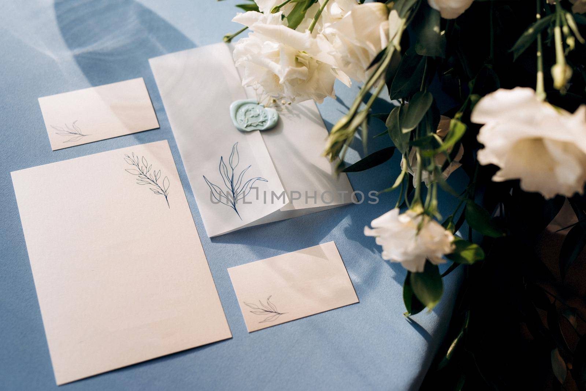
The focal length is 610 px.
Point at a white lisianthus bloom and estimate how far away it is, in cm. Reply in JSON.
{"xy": [284, 60], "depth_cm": 35.2}
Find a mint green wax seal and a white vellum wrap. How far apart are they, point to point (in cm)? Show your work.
Mint green wax seal: at (252, 115), depth ≈ 45.7 cm
White vellum wrap: at (265, 150), depth ≈ 44.6 cm
Difference in the image plane ≈ 2.9 cm
Depth difference = 45.7 - 44.6 = 1.1 cm
Distance = sqrt(difference in the image plane^2 + depth difference^2) = sqrt(2.9^2 + 1.1^2) = 3.1 cm
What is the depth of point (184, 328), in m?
0.389
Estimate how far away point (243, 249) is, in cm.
42.1
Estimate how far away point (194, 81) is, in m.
0.468
